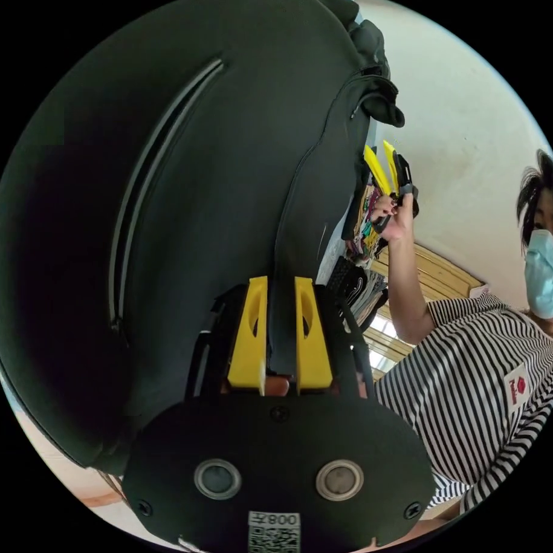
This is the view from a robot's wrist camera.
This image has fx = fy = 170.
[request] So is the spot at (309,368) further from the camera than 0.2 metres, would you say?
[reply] Nope.
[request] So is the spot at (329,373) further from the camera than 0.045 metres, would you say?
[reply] Yep.
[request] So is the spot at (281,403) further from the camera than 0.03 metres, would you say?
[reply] Yep.
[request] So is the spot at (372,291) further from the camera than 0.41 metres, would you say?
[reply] Yep.
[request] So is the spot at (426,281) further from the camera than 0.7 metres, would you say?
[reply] Yep.
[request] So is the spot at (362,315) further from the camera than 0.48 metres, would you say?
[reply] Yep.
